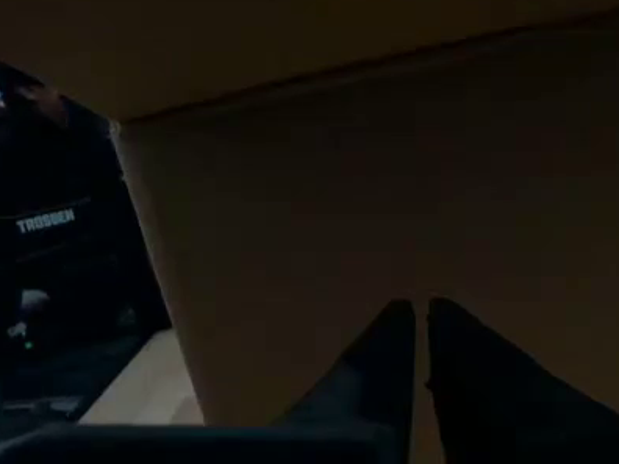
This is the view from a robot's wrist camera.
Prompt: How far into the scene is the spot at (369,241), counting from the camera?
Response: 17.6 centimeters.

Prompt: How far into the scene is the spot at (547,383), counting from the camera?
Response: 6.4 centimeters.

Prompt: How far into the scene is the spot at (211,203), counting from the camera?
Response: 18.2 centimeters.

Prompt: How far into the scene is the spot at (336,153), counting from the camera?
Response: 17.4 centimeters.

